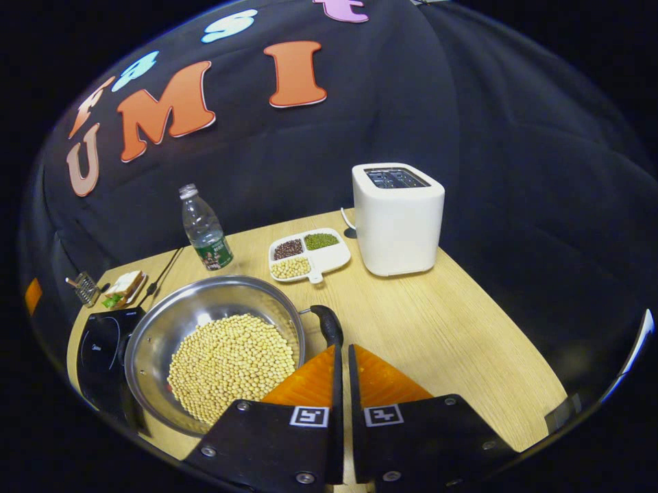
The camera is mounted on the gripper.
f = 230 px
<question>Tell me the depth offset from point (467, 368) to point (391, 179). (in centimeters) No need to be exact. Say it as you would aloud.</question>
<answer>Fifteen centimetres.</answer>
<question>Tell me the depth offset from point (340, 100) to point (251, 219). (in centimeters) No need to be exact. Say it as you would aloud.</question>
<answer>Fifteen centimetres.</answer>
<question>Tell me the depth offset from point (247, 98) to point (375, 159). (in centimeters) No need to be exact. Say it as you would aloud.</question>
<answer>Seventeen centimetres.</answer>
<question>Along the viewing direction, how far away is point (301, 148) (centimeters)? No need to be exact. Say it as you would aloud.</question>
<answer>Fifty-seven centimetres.</answer>
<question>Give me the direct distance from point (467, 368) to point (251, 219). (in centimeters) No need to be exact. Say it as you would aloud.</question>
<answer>Sixty-seven centimetres.</answer>
